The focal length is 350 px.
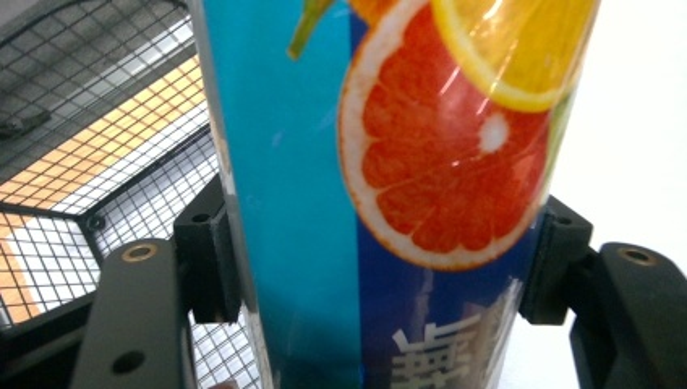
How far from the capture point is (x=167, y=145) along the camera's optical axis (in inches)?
12.53

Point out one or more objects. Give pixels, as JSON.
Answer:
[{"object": "box", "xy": [389, 203]}, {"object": "wire basket", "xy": [98, 122]}]

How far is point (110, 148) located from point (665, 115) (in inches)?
19.41

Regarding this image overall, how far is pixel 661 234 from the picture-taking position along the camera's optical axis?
28.4 cm

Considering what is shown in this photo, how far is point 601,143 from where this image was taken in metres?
0.302

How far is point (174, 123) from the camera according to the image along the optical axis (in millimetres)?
321

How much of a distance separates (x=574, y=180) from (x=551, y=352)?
5.57 inches

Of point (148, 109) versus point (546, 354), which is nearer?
point (546, 354)

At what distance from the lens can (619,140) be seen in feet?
0.988

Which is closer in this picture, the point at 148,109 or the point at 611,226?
the point at 611,226

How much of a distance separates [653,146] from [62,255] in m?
0.514

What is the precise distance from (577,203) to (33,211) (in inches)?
18.22

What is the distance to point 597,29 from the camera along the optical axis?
32.4 centimetres

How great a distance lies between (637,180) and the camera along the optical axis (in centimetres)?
29.3

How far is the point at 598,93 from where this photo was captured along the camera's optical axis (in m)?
0.311

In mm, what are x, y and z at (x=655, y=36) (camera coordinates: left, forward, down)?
(-285, 319, -145)

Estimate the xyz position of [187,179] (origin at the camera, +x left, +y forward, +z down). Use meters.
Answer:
(0.140, 0.313, -0.014)
